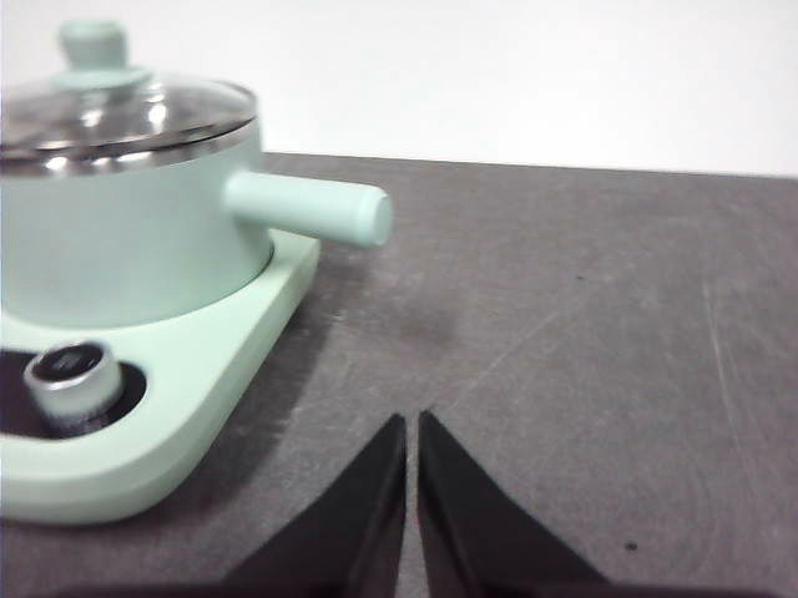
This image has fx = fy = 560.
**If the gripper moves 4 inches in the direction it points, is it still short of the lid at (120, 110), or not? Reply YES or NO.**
YES

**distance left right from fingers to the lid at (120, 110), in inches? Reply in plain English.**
It comes to 5.4 inches to the left.

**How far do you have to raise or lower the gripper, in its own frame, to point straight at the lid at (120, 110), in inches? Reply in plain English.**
Move 2.3 inches up.

